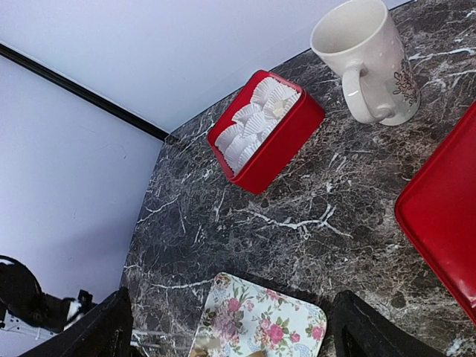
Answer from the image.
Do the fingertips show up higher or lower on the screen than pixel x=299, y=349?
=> higher
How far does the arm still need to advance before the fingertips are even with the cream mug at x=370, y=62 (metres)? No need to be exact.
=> 0.16 metres
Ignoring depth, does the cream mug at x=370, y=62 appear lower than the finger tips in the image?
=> no
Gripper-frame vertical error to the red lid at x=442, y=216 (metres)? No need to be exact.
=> down: 0.03 metres
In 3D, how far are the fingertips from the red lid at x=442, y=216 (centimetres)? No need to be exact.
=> 23 centimetres
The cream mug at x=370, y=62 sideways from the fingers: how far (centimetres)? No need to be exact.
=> right: 13 centimetres
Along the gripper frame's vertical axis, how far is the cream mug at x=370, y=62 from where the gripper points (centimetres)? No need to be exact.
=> up: 10 centimetres
